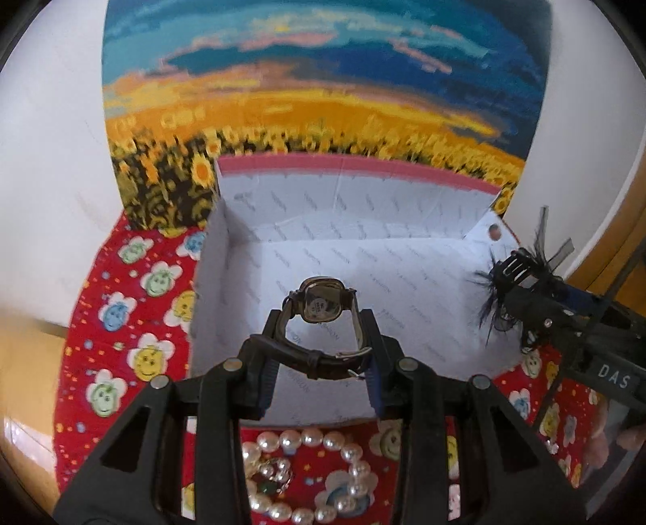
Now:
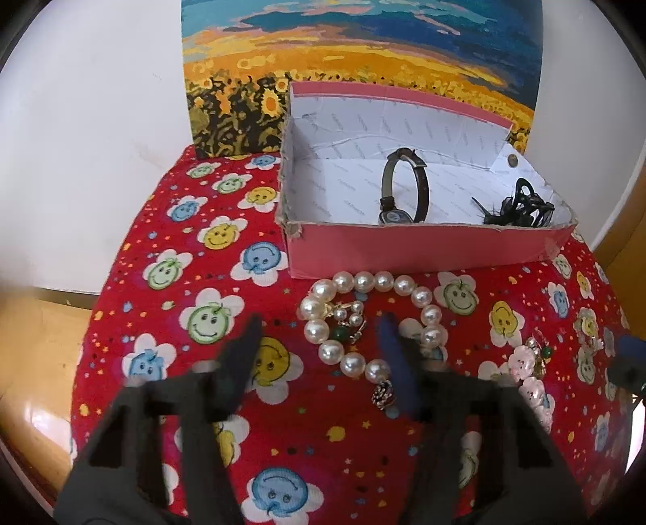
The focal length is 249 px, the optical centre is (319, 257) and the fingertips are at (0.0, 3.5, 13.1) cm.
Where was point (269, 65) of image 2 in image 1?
[198, 121]
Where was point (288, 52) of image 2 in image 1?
[219, 103]
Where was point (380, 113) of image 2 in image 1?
[334, 188]
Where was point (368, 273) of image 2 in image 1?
[294, 432]
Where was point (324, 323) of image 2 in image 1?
[250, 482]
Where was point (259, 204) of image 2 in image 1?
[186, 322]
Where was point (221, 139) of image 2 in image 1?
[153, 210]
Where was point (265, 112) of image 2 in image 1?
[196, 182]
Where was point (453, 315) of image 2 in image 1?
[387, 461]
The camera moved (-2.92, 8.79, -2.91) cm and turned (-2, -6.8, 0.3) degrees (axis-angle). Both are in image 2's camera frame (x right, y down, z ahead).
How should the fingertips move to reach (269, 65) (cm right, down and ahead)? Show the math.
Match in image 1: (198, 121)
Lens distortion: too large to triangulate
Depth ≈ 20.6 cm
Right of the camera ≈ -5.4 cm
Down from the camera ≈ -20.9 cm
From the fingertips = (right, down, depth) − fingertips = (-5.4, -20.9, 20.6) − (0.0, 3.5, 13.1) = (-5.4, -24.4, 7.5) cm
If I closed now, would that point be between the fingertips? no
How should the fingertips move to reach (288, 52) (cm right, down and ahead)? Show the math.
Match in image 1: (219, 103)
Lens distortion: too large to triangulate
Depth ≈ 19.7 cm
Right of the camera ≈ -3.4 cm
Down from the camera ≈ -22.0 cm
From the fingertips = (right, down, depth) − fingertips = (-3.4, -22.0, 19.7) − (0.0, 3.5, 13.1) = (-3.4, -25.5, 6.6) cm
If I closed now, would that point be between the fingertips? no
